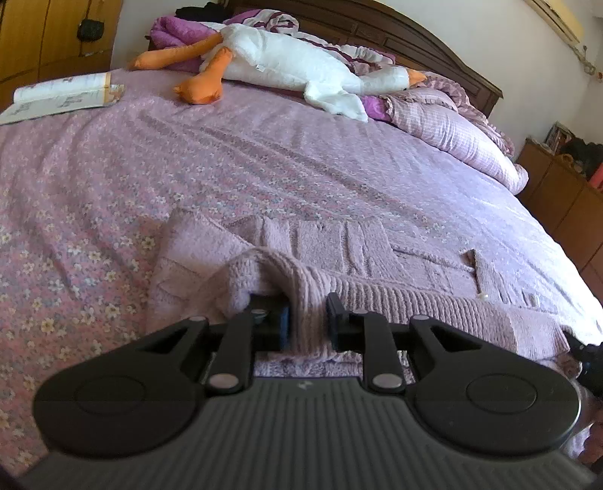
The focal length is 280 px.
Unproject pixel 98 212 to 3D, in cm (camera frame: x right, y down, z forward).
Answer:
(-17.2, -1.6, 18.6)

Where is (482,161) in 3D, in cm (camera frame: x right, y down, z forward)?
(75.5, -29.8, 100.4)

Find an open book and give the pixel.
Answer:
[64, 94]

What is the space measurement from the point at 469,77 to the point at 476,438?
2.18 metres

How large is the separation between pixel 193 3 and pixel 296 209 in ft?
6.78

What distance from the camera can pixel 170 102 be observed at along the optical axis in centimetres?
48.1

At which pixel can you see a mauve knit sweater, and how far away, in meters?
[339, 249], 0.243 meters

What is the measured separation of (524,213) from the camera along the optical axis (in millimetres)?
824

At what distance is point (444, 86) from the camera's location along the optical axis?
1.01 meters

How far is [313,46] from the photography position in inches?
31.56

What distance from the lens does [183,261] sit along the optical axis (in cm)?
16.1

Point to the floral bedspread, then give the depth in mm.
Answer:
(75, 211), 177 mm

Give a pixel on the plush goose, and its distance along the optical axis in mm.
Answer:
(294,64), 757 mm

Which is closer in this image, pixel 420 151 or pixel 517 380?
pixel 517 380

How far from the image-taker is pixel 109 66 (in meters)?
1.62

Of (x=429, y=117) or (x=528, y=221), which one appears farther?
(x=429, y=117)

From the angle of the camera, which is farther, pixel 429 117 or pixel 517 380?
pixel 429 117

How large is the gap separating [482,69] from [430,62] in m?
0.44

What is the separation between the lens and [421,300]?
0.536 ft

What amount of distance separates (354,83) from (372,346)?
104.4 centimetres

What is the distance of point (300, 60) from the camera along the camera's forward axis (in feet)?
2.50
